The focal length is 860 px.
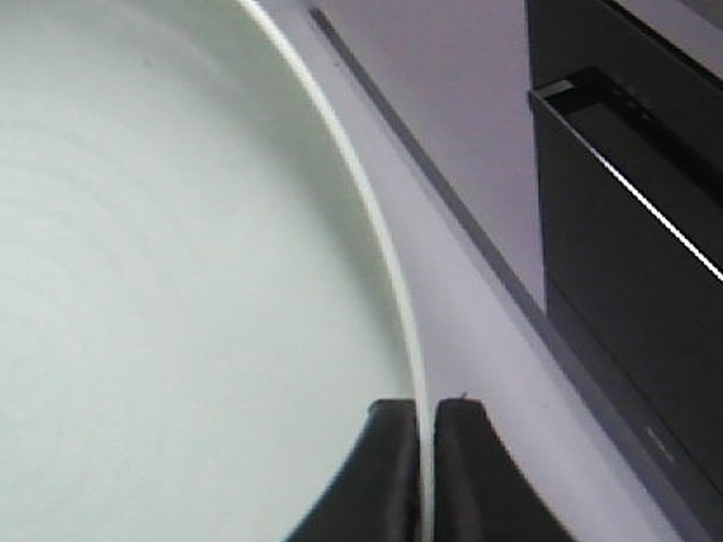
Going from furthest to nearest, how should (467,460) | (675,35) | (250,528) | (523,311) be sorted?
(523,311)
(675,35)
(250,528)
(467,460)

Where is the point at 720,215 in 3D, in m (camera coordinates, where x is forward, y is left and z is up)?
(0.712, -0.305, 0.047)

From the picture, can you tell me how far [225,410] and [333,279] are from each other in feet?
0.105

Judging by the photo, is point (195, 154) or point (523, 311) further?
point (523, 311)

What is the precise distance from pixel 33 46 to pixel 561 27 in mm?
780

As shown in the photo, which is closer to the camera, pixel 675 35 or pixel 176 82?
pixel 176 82

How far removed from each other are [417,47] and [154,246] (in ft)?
4.312

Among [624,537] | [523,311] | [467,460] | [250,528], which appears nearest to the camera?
[467,460]

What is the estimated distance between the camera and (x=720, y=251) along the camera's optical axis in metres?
0.705

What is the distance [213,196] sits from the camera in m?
0.161

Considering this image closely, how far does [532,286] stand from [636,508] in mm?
352

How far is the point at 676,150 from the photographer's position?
752 millimetres

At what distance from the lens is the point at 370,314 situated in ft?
0.502

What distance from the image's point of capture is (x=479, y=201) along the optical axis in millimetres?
1415

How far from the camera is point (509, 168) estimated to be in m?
1.202

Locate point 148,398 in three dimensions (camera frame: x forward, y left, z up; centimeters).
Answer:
(16.5, 3.9, -2.4)

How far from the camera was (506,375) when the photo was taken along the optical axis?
4.519 ft

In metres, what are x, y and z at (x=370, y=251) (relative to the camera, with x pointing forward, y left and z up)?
(0.150, -0.001, 0.003)

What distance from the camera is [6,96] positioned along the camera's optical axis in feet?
0.549

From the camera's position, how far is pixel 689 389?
2.921 feet

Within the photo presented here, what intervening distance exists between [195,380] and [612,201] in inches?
31.06

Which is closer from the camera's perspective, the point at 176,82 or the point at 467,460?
the point at 467,460
